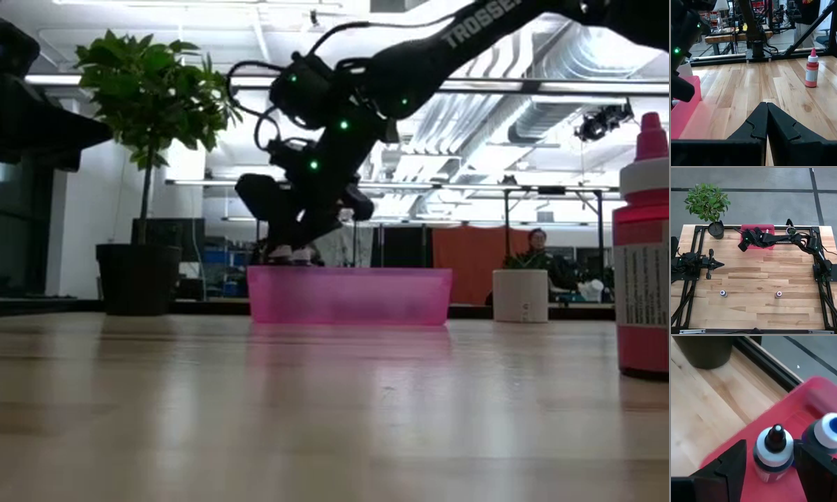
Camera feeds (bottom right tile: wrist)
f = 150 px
which direction should the robot hand go, and how much, to face the blue-capped bottle seen at (835, 427) straight on
Round it. 5 centimetres right, 1 centimetre up.
How far ahead of the fingertips, along the approach axis, is the blue-capped bottle seen at (835, 427)? Round it. 1 centimetre.
Find the distance between the black-capped bottle seen at (774, 444) and the camera. Round it. 10 centimetres.
